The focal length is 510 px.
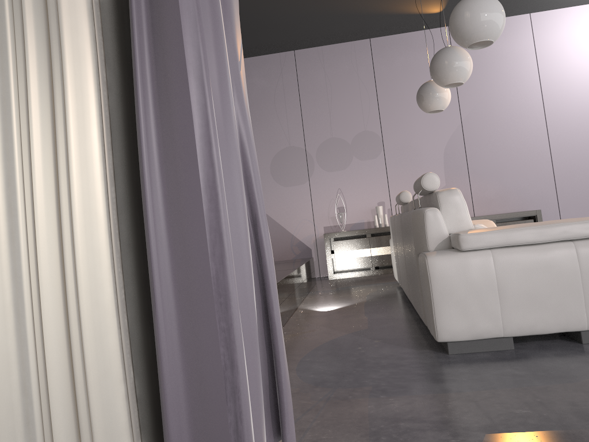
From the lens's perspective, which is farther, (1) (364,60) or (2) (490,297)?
(1) (364,60)

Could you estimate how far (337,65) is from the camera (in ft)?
21.9

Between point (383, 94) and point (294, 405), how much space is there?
5.28 metres

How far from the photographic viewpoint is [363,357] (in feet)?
7.89

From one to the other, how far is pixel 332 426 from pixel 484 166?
17.6ft

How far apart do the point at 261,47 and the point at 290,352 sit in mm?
4726

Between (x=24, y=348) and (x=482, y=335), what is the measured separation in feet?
6.65

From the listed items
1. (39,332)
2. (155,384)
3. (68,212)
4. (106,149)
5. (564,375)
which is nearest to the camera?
(39,332)

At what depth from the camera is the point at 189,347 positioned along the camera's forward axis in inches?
33.9

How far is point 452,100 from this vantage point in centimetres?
645

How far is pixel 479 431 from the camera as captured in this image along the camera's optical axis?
57.1 inches

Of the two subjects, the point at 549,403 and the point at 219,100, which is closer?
the point at 219,100

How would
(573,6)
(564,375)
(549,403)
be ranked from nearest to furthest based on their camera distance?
(549,403), (564,375), (573,6)

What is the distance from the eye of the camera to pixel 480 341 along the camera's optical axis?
7.42ft

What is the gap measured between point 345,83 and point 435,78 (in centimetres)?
297

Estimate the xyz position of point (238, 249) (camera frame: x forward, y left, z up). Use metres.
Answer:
(1.02, 0.11, -0.11)

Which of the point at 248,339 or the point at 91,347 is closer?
the point at 91,347

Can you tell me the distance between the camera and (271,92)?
6759 millimetres

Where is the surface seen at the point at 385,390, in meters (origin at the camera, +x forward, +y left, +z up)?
(1.90, -0.34, -0.72)

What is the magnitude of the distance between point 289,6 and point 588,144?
397cm

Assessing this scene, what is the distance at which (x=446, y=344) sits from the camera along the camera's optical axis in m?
2.32

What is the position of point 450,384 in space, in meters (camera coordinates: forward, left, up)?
(1.88, -0.57, -0.70)

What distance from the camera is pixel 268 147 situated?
6726 mm
